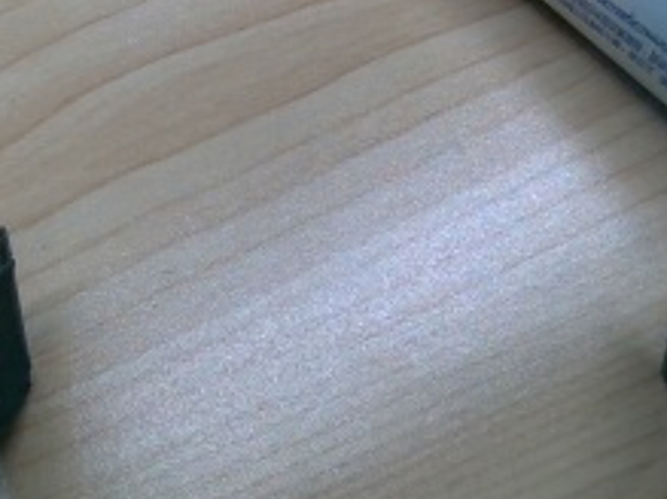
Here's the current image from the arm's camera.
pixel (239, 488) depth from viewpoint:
0.092 meters
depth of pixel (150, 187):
0.109 meters
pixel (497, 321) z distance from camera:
0.104 meters
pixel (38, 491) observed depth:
0.090 meters
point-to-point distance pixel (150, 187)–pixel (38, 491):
0.050 meters
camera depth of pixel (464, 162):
0.115 meters
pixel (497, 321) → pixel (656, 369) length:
0.025 meters
